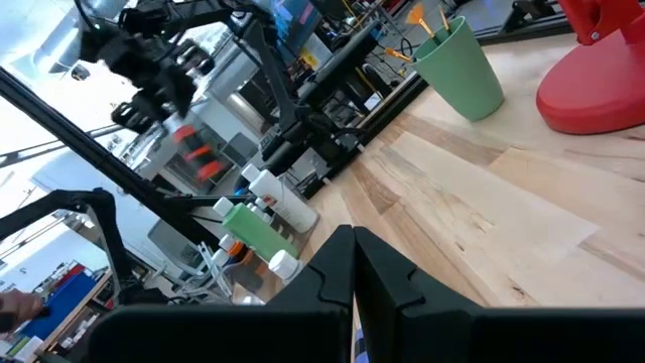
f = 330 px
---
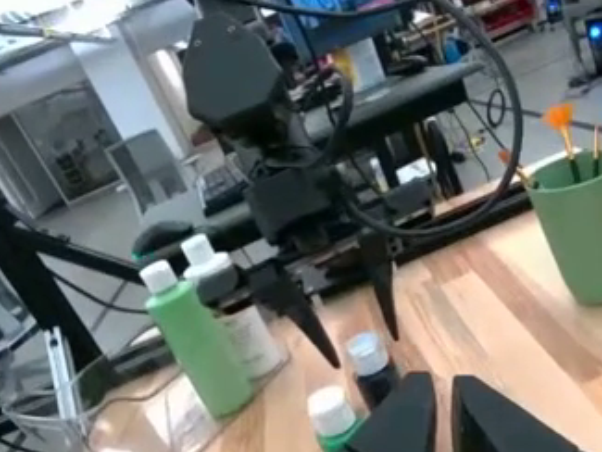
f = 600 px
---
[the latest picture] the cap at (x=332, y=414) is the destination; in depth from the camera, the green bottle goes closer
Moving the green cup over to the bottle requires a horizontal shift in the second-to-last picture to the left.
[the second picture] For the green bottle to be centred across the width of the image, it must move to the right.
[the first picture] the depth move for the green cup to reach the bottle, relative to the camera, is farther
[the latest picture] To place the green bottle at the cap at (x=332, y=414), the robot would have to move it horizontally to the right in the image.
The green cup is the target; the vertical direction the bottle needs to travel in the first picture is up.
